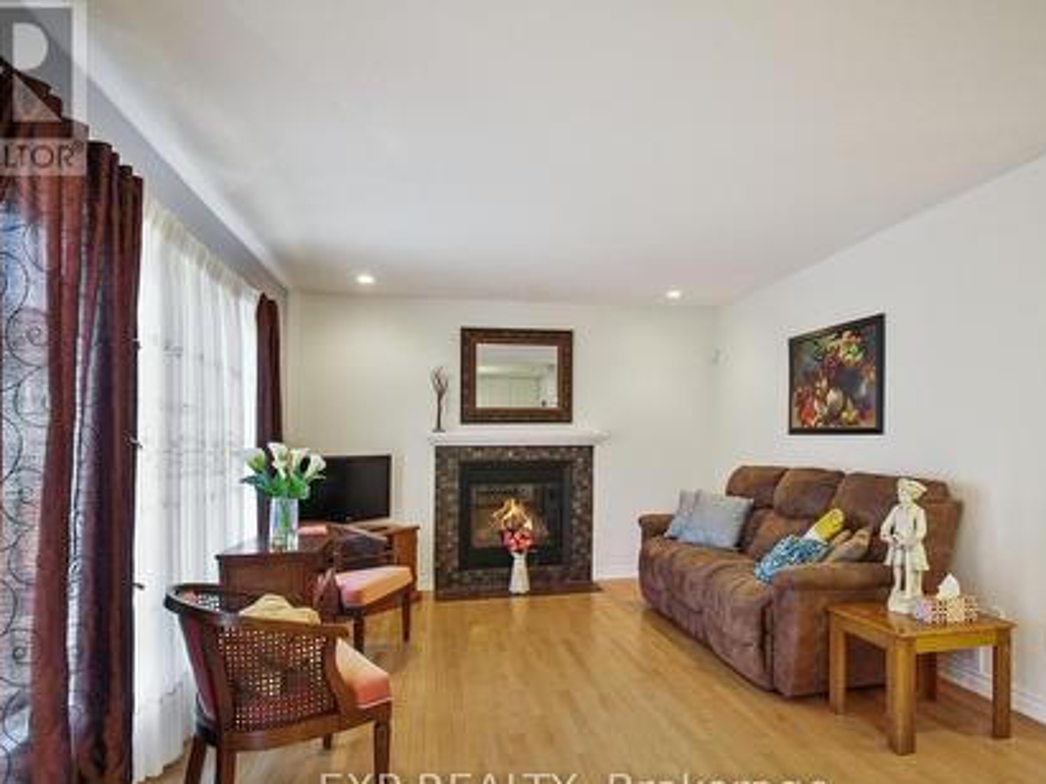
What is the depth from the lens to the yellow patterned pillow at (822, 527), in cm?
368.4
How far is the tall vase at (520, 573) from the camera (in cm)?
542.8
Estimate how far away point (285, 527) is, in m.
3.137
